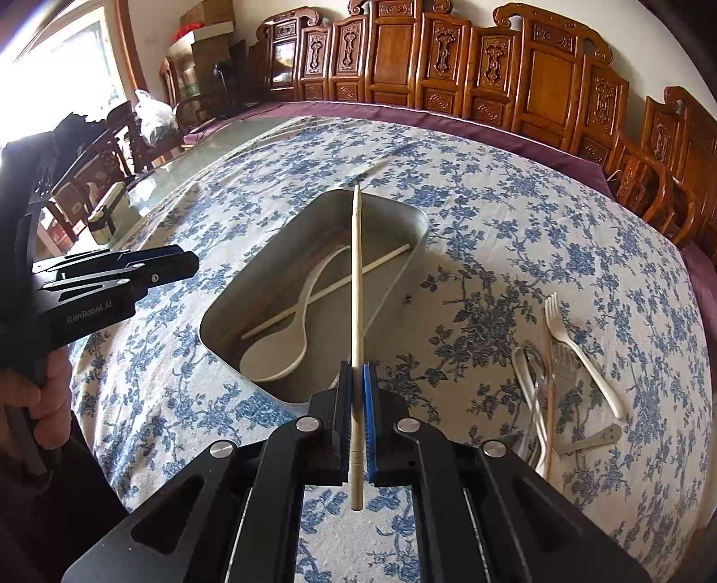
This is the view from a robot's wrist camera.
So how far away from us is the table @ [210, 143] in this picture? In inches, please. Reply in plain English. In camera coordinates, the table @ [210, 143] has a depth of 25.0 inches.
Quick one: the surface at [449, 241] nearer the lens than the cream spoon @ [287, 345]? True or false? false
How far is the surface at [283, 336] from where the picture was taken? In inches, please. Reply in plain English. Judging by eye, the surface at [283, 336] is 9.0 inches from the camera.
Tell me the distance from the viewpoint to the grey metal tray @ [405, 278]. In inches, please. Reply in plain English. Seen from the camera, the grey metal tray @ [405, 278] lies at a depth of 8.8 inches.
